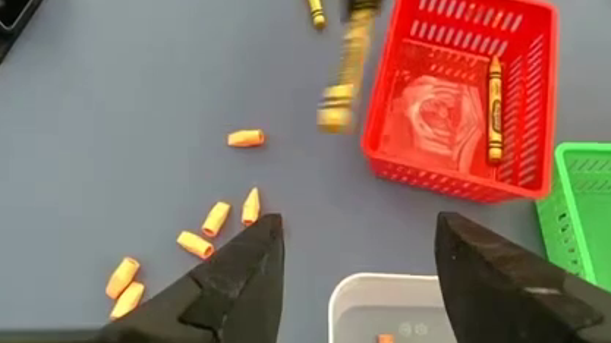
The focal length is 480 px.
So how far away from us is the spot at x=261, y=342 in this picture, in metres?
0.083 m
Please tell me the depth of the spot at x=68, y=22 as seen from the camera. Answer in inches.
14.8 in
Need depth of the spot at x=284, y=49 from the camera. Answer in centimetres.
37.3 cm
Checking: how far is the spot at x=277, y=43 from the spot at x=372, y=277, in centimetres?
21.2 cm
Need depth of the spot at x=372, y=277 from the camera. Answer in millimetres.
242 mm
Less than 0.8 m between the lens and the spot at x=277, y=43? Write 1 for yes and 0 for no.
1
